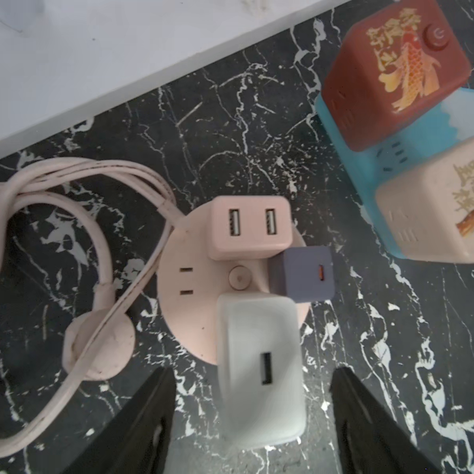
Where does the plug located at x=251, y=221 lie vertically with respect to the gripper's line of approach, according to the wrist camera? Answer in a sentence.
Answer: For the arm to point straight at the plug located at x=251, y=221, its up/down shift in the gripper's own frame is 37 millimeters up.
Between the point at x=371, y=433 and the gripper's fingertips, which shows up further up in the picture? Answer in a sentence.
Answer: In the picture, the gripper's fingertips appear further up.
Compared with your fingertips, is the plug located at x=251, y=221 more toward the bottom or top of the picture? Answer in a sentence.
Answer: The plug located at x=251, y=221 is closer to the top edge than the fingertips.
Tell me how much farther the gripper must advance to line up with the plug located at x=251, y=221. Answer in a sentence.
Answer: Moving straight along its axis, the tool tip reaches the level of the plug located at x=251, y=221 after 49 millimeters.
